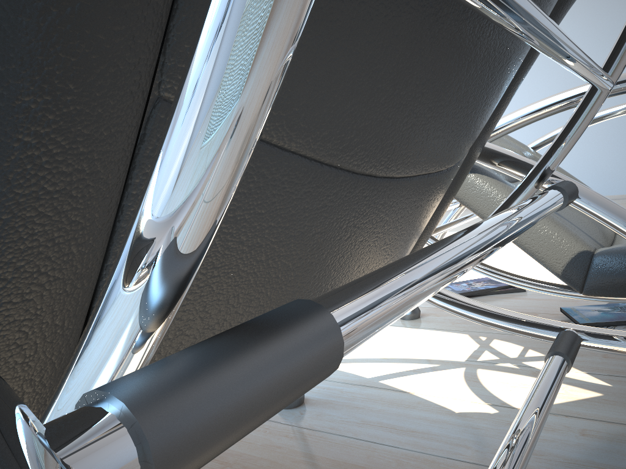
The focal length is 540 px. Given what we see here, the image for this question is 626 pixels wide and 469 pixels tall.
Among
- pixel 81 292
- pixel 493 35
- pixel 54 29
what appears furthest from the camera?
pixel 493 35

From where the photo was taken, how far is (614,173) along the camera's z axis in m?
5.13

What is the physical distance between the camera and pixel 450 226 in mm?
1272

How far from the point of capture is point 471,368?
4.75 feet

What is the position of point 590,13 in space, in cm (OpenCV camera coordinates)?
(257, -205, 503)

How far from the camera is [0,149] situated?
0.19m

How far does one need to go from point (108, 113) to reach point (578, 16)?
5.86 meters

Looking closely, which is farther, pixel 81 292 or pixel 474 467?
pixel 474 467

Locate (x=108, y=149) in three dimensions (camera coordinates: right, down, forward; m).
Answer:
(-0.09, -0.04, 0.23)

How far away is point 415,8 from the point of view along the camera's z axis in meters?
0.30

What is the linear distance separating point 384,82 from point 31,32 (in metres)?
0.20

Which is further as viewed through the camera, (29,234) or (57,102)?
(29,234)

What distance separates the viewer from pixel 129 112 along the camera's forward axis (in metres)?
0.23

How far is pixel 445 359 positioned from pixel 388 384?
22 cm

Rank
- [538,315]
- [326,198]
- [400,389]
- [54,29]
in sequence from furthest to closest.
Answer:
[538,315] > [400,389] > [326,198] > [54,29]

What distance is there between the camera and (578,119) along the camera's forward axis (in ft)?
2.14

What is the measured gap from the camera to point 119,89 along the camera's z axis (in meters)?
0.22

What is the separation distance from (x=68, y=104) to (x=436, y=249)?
0.65 ft

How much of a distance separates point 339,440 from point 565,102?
785 mm

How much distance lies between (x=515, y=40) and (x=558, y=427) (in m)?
0.93

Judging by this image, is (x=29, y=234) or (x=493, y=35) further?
(x=493, y=35)

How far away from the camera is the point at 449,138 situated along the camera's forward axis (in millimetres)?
437

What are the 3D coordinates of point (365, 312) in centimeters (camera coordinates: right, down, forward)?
(2, 3, 22)
